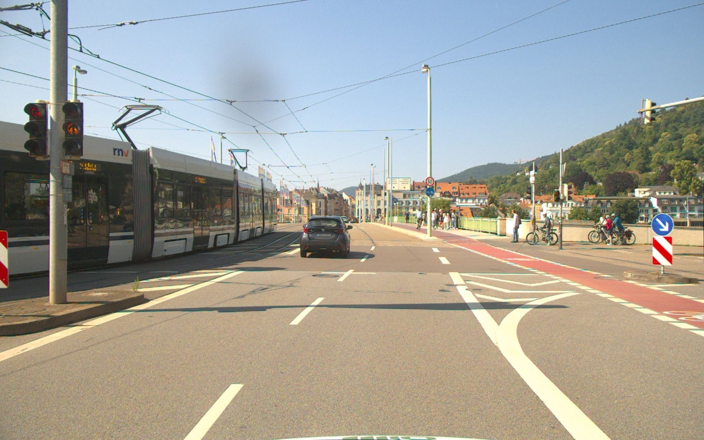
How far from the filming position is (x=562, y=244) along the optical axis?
2980 centimetres

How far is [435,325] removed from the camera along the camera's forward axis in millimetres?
8455

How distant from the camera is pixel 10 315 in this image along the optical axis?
26.6 ft

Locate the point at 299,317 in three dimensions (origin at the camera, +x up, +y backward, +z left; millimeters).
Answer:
(-1452, -8915, 878)

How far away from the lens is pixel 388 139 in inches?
2966

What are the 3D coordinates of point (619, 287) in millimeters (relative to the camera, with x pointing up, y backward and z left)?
(-1551, -13599, -6009)

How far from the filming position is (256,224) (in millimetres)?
35005

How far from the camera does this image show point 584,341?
7.41 m

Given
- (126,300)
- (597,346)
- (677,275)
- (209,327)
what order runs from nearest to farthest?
(597,346), (209,327), (126,300), (677,275)

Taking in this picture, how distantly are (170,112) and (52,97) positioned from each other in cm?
1220

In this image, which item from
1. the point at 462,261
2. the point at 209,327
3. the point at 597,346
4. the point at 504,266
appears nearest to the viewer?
the point at 597,346

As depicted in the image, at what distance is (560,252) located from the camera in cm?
2659

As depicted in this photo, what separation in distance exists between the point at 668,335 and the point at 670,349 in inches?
41.8

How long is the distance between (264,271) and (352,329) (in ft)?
26.6

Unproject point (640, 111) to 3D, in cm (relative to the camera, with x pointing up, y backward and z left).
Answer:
(382, -2257, -1075)

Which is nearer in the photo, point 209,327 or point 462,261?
point 209,327

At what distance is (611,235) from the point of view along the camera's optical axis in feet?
109

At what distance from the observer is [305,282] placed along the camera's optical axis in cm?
1368

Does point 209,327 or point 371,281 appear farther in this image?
point 371,281

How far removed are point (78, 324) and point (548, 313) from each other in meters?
7.21

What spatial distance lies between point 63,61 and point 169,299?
4.21 m

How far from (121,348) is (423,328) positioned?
3.86 meters

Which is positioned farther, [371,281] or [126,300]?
[371,281]
